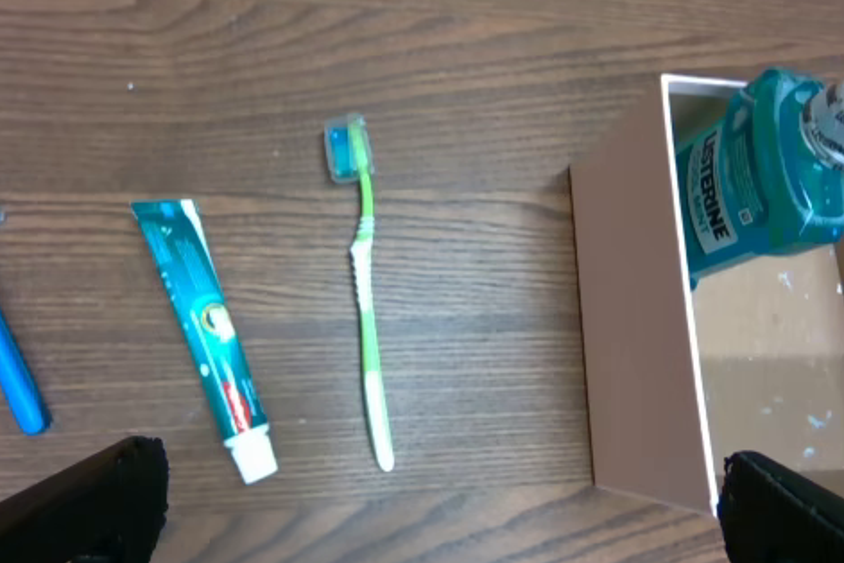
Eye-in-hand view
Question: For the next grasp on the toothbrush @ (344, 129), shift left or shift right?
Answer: Left

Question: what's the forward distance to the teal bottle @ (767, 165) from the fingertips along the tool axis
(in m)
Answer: 0.153 meters

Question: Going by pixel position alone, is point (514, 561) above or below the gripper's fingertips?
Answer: Below

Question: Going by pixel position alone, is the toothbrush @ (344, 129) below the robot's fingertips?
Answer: No

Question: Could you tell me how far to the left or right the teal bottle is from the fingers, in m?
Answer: Right: 0.130 meters

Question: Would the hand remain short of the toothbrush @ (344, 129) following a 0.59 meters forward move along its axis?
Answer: No

